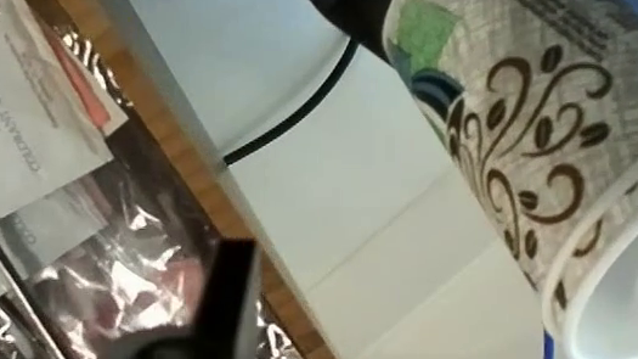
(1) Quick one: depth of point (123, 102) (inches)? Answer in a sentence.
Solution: Measured from the camera, point (123, 102) is 10.9 inches away.
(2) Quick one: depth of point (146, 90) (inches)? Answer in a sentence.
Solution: Measured from the camera, point (146, 90) is 9.6 inches away.
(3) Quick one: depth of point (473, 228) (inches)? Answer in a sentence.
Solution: Measured from the camera, point (473, 228) is 35.3 inches away.
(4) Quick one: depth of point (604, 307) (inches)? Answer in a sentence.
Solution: Measured from the camera, point (604, 307) is 9.4 inches away.
